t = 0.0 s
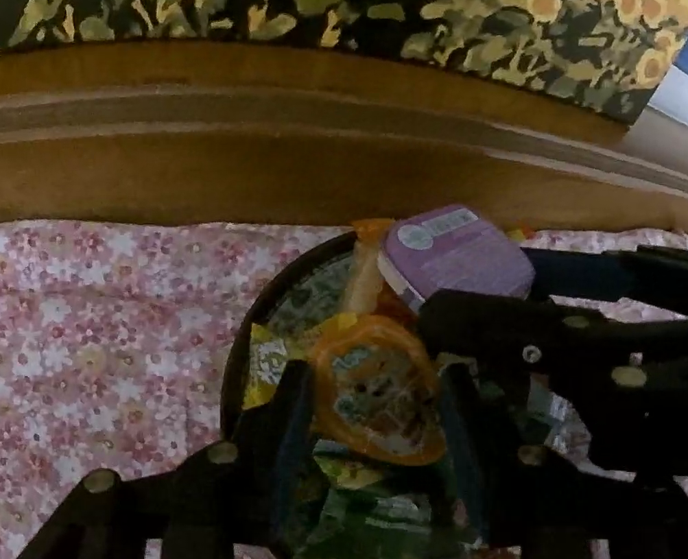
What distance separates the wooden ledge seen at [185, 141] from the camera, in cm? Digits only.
14.3
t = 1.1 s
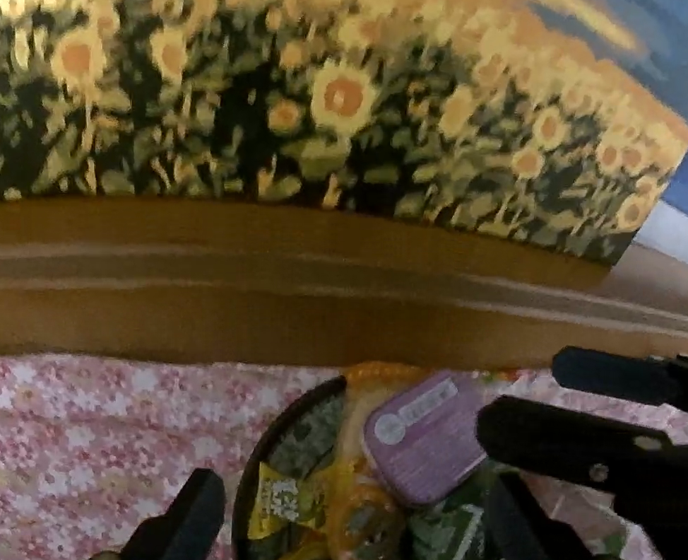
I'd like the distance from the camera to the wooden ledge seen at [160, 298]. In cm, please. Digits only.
17.4
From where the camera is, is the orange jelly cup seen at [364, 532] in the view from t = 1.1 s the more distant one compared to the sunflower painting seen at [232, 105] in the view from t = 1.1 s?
no
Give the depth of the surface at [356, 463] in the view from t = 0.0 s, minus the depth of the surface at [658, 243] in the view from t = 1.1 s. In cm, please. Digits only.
-22.7
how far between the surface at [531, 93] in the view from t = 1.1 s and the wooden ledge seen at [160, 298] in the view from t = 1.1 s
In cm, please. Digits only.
19.8
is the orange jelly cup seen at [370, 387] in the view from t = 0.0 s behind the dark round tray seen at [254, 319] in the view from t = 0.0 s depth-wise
no
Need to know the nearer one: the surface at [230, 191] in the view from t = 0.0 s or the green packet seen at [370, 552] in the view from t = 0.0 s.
green packet seen at [370, 552] in the view from t = 0.0 s
